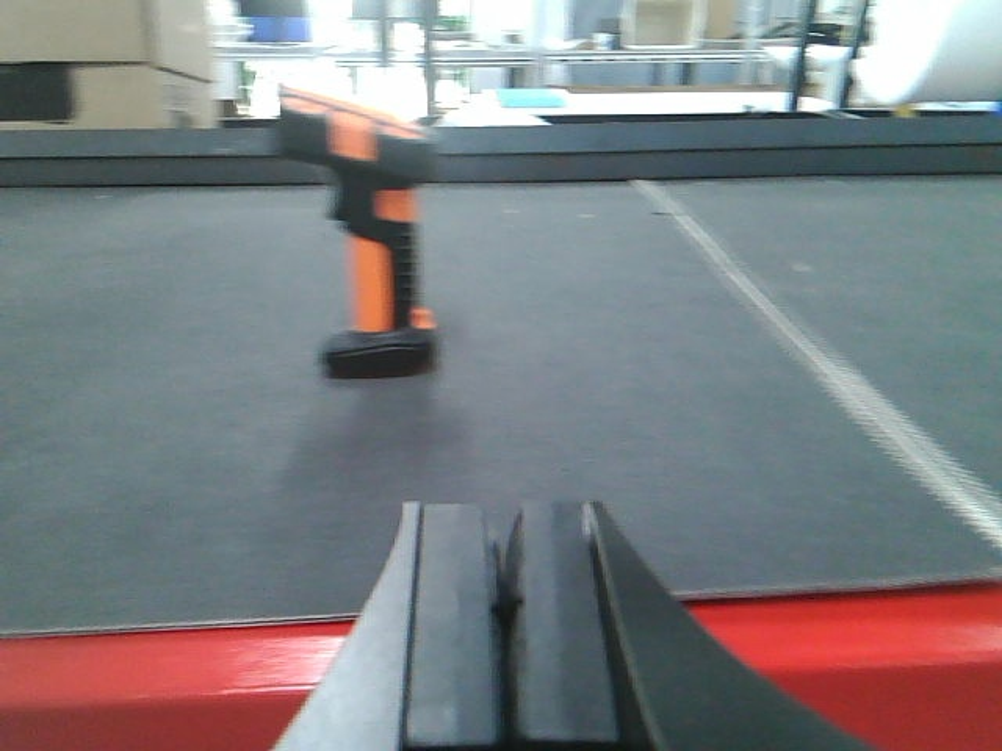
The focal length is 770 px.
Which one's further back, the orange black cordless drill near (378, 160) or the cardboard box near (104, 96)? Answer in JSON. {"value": "cardboard box"}
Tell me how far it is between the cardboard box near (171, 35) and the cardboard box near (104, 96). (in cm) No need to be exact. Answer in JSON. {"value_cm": 15}
